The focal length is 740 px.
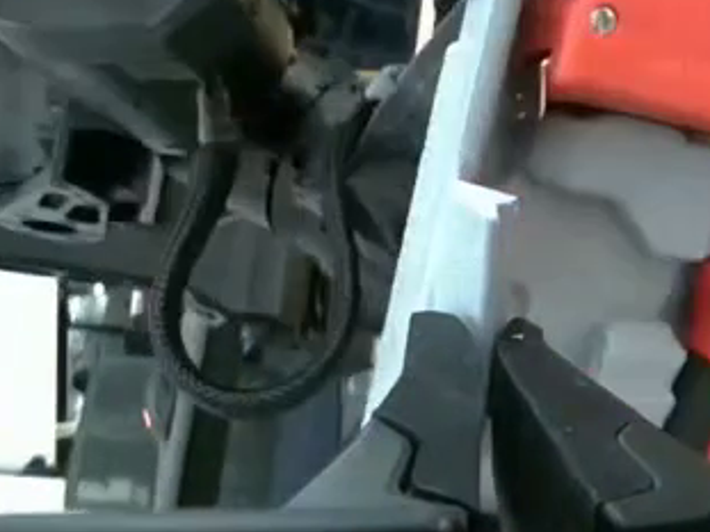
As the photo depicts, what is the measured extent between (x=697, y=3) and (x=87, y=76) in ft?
0.418

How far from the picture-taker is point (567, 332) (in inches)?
5.58

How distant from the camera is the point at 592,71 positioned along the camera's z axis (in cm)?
12.0

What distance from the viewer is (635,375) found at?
0.460 ft

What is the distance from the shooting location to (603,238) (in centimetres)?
14.0

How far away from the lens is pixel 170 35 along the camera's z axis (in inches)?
6.18

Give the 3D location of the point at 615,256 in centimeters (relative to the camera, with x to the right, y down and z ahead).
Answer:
(5.0, -0.2, 14.1)

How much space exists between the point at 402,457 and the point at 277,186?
0.145 metres

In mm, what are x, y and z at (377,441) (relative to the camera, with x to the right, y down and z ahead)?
(2, 16, 70)

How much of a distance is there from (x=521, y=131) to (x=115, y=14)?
0.085 m

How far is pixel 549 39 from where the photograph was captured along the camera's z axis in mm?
125

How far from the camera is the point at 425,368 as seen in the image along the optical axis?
87 millimetres

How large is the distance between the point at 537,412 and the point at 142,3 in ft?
0.394

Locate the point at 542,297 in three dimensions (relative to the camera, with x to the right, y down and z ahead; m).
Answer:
(0.036, 0.006, 0.139)

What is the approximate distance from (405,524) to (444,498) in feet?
0.087

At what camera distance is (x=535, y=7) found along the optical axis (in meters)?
0.126

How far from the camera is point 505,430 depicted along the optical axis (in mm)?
86
